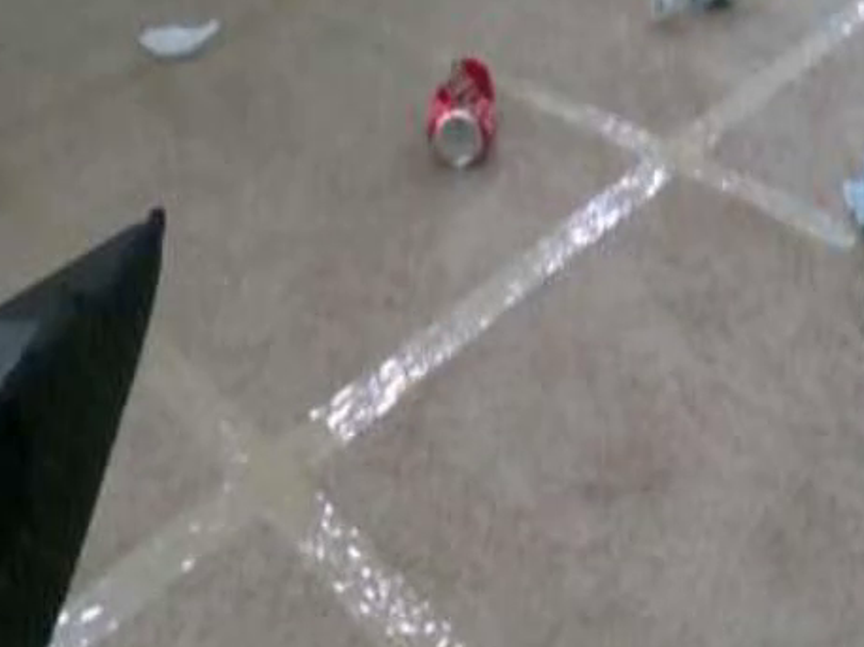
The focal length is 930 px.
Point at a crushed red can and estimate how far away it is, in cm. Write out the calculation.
Position in the image: (461, 121)
Opposite edges: (461, 59), (461, 166)
Size in pixels = 166 - 59 = 107 px
Physical size ~ 11.9 cm
Depth = focal length * physical size / size in pixels = 930 * 11.9 / 107 = 103.4 cm
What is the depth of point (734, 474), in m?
0.686
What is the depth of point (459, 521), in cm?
66.7
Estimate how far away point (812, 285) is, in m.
0.842
